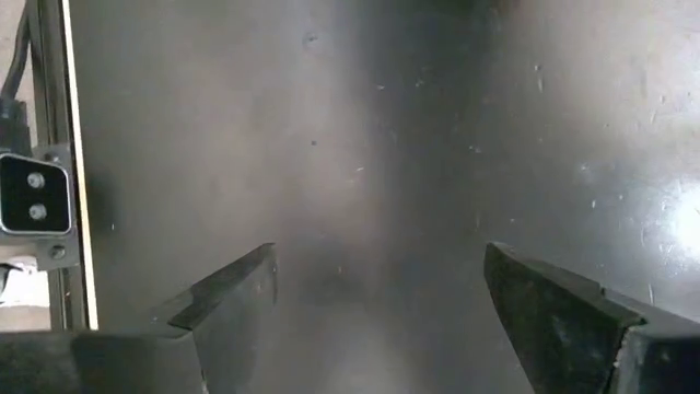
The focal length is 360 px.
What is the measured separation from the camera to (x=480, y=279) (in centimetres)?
23.8

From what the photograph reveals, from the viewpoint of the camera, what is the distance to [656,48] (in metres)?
0.270

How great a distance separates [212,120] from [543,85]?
0.776 ft

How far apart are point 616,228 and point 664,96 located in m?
0.110

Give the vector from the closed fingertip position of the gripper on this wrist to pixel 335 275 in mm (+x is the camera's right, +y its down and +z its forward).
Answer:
(-25, 32, 122)

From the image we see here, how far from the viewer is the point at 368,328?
0.229 metres

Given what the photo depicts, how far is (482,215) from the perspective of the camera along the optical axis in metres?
0.244

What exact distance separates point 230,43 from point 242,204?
11.3 cm

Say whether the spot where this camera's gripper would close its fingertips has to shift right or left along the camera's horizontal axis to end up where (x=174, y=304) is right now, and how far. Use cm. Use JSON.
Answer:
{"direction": "left", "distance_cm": 4.5}

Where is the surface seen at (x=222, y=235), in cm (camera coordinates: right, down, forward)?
(-8.7, 2.5, 22.9)

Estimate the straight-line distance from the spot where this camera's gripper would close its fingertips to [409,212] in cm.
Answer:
13.4

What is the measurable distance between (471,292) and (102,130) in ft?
0.878

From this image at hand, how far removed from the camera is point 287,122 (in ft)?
0.793

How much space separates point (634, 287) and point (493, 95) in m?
0.166

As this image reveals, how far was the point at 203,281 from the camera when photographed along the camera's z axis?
78mm

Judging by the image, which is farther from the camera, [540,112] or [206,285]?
[540,112]

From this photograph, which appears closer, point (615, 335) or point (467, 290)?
point (615, 335)

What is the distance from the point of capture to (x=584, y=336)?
0.222ft

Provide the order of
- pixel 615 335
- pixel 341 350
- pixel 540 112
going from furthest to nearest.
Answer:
1. pixel 540 112
2. pixel 341 350
3. pixel 615 335

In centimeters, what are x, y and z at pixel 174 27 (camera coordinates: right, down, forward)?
(-12.7, -11.8, 24.4)

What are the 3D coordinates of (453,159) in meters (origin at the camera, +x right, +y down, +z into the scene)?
(0.067, -0.027, 0.247)

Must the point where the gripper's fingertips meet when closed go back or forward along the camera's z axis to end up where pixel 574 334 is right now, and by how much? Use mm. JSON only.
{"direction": "back", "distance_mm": 39}

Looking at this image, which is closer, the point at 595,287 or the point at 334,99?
the point at 595,287

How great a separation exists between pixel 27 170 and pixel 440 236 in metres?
0.247

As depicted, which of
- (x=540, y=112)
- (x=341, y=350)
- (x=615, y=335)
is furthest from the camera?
(x=540, y=112)

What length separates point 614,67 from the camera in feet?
0.871

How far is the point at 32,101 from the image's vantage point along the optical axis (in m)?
0.229
